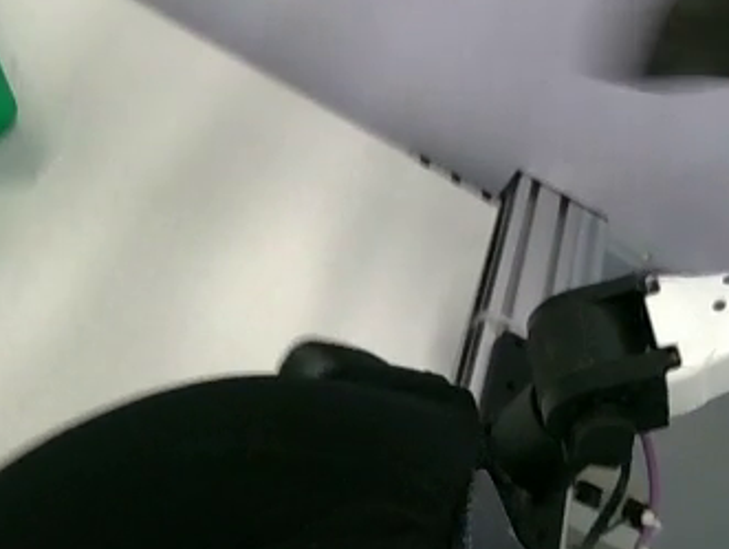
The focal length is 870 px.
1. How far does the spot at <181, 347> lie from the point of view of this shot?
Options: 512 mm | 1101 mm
512 mm
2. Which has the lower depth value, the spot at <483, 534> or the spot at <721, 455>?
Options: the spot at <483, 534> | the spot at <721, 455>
the spot at <483, 534>
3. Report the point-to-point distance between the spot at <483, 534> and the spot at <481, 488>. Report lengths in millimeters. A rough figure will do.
23 mm
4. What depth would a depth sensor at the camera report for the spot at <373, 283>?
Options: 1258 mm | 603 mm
603 mm
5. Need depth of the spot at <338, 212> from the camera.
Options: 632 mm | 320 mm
632 mm
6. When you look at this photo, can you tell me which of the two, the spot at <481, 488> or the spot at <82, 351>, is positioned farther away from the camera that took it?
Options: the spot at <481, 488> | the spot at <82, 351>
the spot at <82, 351>
